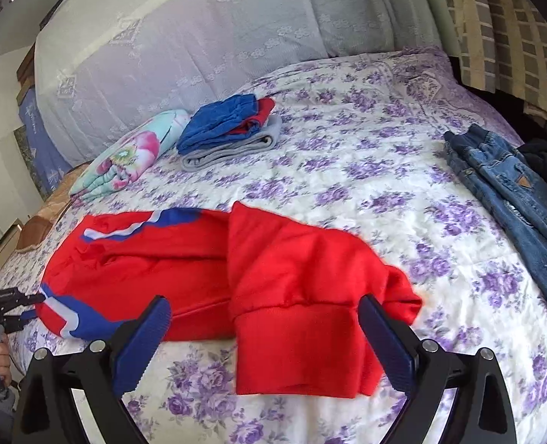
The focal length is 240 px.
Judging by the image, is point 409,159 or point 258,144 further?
point 258,144

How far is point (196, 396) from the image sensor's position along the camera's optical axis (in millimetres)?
131

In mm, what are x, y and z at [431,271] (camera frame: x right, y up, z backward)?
(131, -40, -160)

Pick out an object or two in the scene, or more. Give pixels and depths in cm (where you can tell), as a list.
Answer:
- red cuff [294, 345]: 13.2 cm
- floral bedspread [378, 185]: 27.9 cm
- folded floral quilt [130, 154]: 57.7 cm
- lace curtain [188, 40]

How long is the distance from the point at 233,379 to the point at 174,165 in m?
0.595

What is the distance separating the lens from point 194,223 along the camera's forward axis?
0.305 meters

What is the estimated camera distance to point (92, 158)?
3.233 feet

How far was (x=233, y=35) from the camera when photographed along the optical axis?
0.618 meters

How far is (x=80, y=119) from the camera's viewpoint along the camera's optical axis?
0.811 m

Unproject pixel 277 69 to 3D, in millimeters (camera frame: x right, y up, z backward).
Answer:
(17, 519, -678)

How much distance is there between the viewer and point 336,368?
0.115m

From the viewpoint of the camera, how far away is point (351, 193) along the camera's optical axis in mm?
282

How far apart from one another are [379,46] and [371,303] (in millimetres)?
854

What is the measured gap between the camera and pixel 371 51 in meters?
0.587

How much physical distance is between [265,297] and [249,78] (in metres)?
0.800

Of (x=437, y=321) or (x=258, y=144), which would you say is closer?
(x=437, y=321)

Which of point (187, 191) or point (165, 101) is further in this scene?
point (165, 101)

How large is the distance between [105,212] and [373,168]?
23.01 inches
